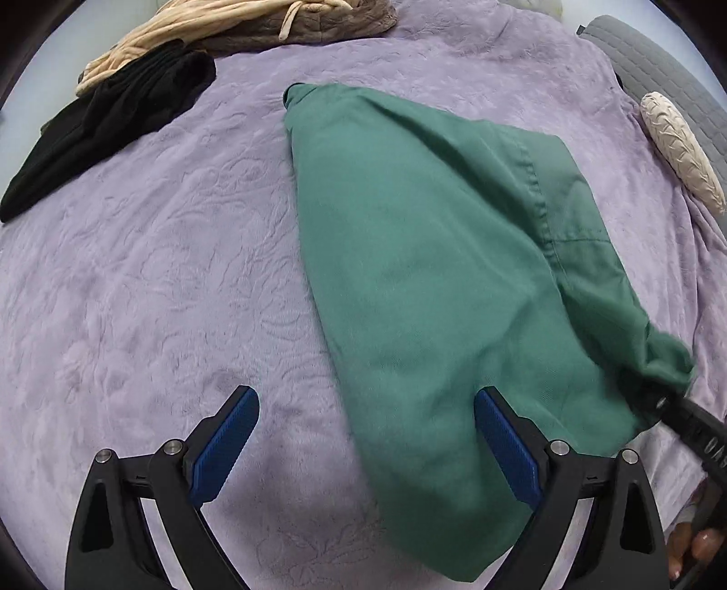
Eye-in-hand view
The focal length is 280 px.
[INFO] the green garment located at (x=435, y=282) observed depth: 0.145 meters
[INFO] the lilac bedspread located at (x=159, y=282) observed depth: 0.164 meters
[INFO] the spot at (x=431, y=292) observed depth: 0.143 meters
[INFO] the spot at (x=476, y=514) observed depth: 0.111 meters
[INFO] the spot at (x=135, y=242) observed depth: 0.171 meters
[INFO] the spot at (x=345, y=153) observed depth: 0.165 meters
